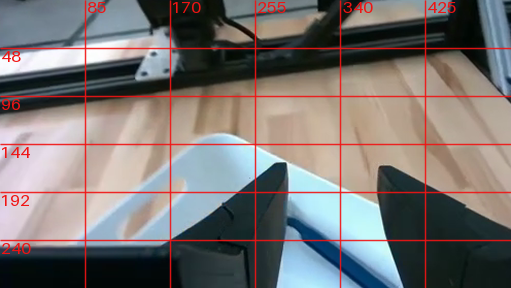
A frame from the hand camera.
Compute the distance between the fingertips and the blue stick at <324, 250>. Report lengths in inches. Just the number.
6.0

